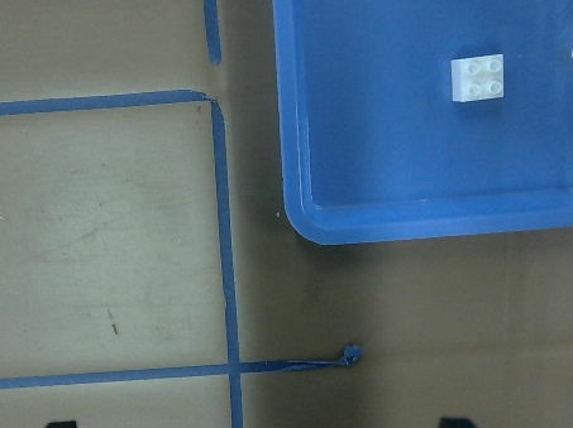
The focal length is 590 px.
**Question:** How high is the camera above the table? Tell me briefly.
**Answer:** The camera is at 48.0 centimetres.

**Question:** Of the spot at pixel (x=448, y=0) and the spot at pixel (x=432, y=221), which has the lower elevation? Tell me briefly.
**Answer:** It's the spot at pixel (x=448, y=0).

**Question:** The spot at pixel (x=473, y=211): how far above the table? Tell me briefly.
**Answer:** It's 2.2 centimetres up.

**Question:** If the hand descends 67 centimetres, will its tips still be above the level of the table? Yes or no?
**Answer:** no

